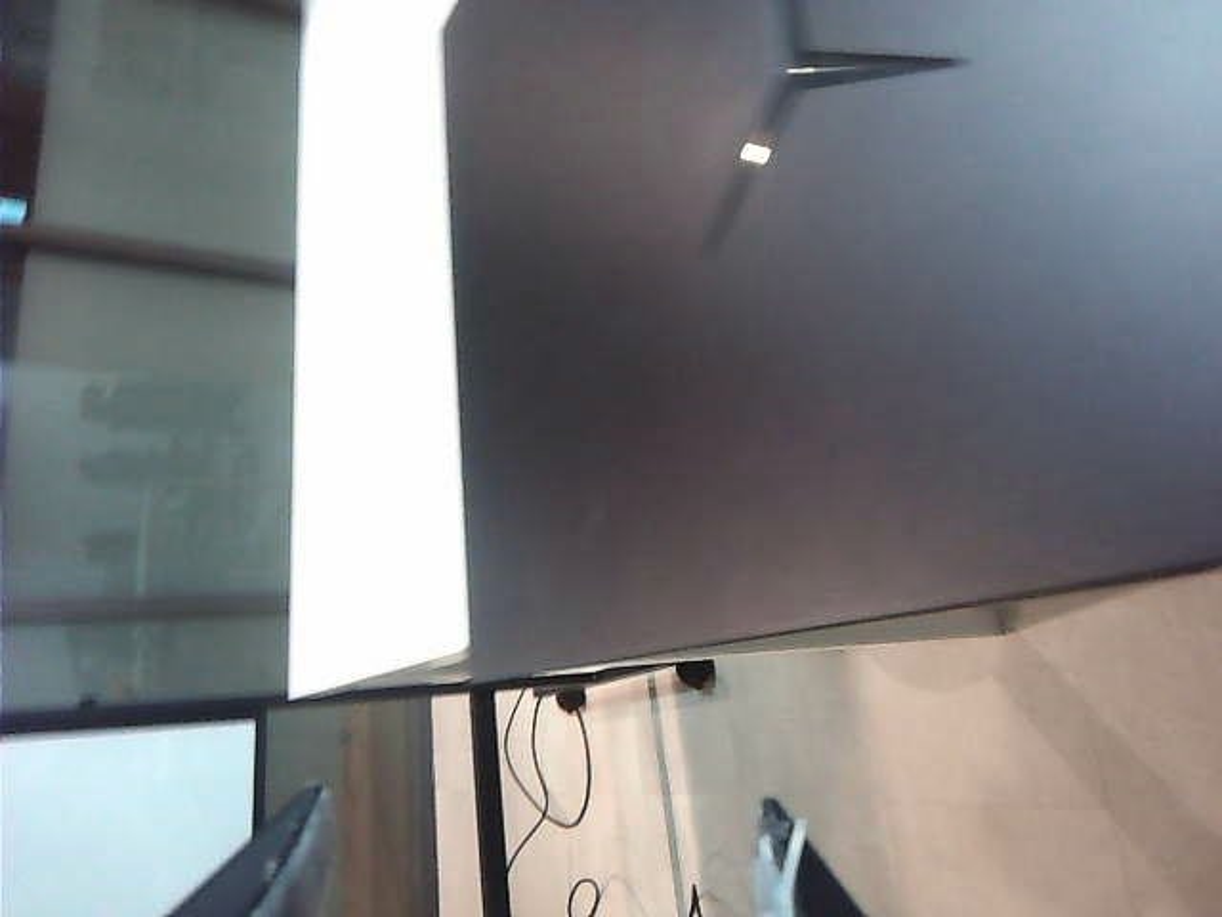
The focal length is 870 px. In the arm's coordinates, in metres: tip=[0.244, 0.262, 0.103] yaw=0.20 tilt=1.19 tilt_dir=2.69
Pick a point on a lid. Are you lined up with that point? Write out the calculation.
Lid: pixel (821, 365)
Where the gripper would land, going straight down: (944, 738)
Error right in the picture ~ -0.026 m
Error up in the picture ~ 0.055 m
Picture right, in the arm's axes = (cos(yaw), sin(yaw)) = (cos(0.20), sin(0.20)) = (0.980, 0.199)
Picture up, in the arm's axes = (-sin(yaw), cos(yaw)) = (-0.199, 0.980)
Move = error right * picture right + error up * picture up = -0.026 * (0.980, 0.199) + 0.055 * (-0.199, 0.980) = (-0.036, 0.049) m
Goal = tip + move = (0.244, 0.262) + (-0.036, 0.049) = (0.208, 0.311) m
Distance to move = sqrt((-0.036)**2 + 0.049**2) = 0.061 m
Lined up (within 0.02 m)? 0.061 >= 0.02, so no
